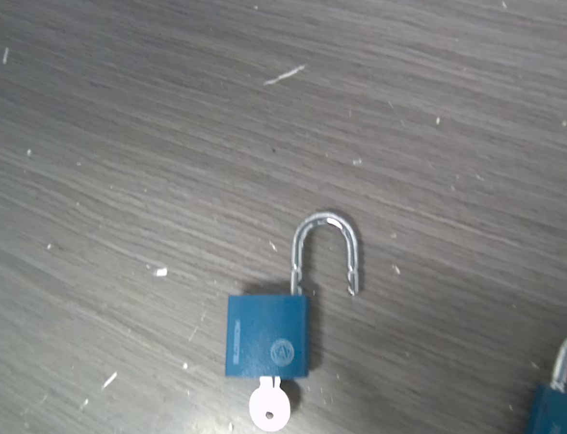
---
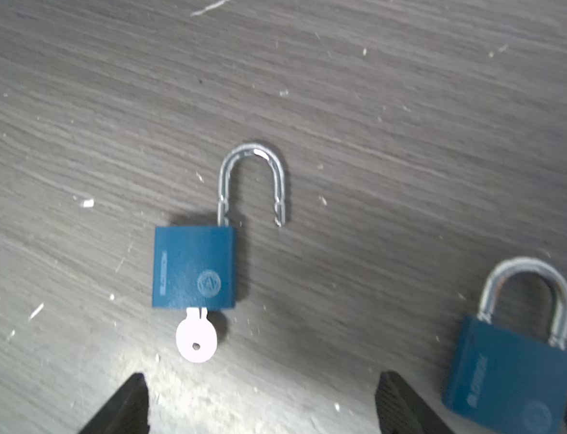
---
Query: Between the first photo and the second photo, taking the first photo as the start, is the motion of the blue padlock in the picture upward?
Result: yes
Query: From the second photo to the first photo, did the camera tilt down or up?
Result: up
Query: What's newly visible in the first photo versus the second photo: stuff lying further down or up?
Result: up
